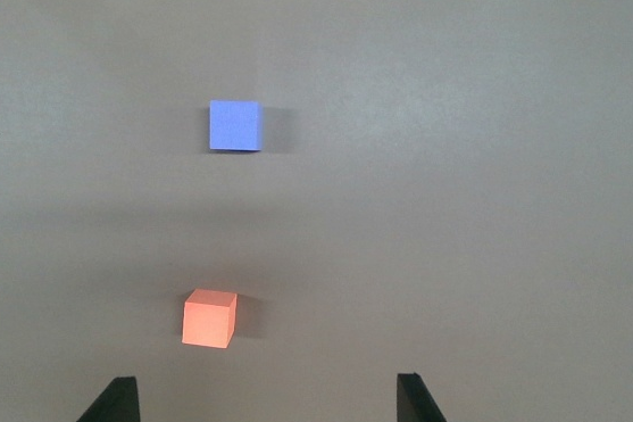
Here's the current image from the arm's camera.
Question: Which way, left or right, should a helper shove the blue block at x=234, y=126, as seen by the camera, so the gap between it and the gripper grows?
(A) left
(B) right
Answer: A

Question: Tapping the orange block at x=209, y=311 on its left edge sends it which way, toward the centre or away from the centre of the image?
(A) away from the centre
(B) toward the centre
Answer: B

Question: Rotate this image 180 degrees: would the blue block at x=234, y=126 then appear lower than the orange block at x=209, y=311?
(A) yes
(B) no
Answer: A

